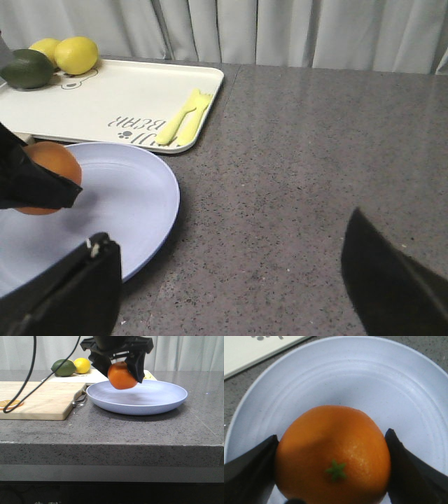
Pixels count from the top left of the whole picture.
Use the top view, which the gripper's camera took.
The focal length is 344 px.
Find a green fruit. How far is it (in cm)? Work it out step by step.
Position in the image: (27, 69)
Edges: (16, 87), (40, 53)
Span in pixels = √((40 − 16)² + (87 − 53)²) = 42 px
Actual span ≈ 7.5 cm
Depth = focal length × actual span ÷ span in pixels = 344 × 7.5 ÷ 42 = 61.4 cm
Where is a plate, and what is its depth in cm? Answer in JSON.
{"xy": [132, 203], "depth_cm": 39.3}
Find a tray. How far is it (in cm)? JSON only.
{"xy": [105, 97], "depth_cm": 59.4}
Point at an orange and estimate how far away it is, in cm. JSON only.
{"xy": [61, 159], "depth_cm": 34.3}
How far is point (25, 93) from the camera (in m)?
0.607
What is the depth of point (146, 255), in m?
0.319
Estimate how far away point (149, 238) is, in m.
0.347
